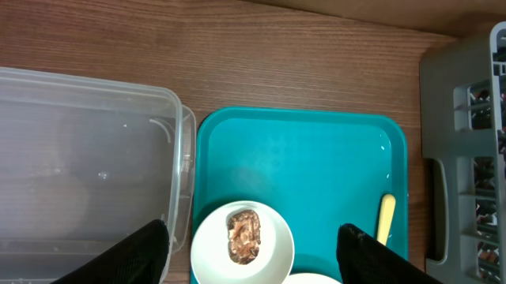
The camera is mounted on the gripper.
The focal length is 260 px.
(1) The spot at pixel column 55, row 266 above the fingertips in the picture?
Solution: nope
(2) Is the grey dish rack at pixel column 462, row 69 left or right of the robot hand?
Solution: right
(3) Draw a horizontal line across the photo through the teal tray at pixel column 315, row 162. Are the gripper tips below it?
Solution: yep
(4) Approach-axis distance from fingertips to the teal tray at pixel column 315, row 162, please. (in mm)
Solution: ~243 mm
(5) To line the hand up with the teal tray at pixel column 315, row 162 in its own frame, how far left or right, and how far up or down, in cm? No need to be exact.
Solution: right by 9 cm / down by 11 cm
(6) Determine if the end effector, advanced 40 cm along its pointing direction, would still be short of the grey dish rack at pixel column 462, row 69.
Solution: nope
